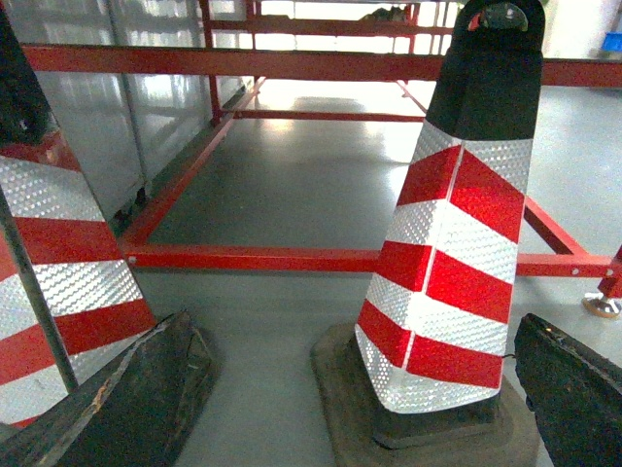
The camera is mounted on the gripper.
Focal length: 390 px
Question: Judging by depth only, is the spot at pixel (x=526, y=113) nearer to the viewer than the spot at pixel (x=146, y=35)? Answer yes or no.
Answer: Yes.

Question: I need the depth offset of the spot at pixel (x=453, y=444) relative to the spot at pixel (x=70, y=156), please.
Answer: ~0.151 meters.

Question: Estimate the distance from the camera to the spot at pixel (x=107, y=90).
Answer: ~1.085 meters.

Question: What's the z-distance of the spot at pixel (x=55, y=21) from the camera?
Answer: ~0.852 meters.

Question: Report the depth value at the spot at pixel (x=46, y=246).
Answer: ~0.446 meters.

